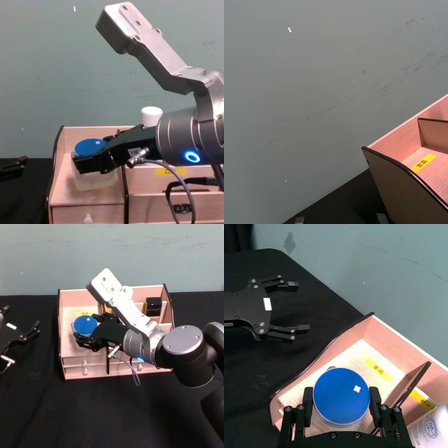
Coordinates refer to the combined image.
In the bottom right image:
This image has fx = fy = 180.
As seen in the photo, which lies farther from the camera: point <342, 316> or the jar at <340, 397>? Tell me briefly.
That's point <342, 316>.
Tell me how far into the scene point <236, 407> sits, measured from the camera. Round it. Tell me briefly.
That's 28 centimeters.
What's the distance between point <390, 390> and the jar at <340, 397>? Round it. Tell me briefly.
About 13 centimeters.
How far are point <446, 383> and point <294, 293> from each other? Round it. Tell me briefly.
Close to 42 centimeters.
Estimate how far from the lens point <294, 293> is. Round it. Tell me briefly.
Estimated at 52 centimeters.
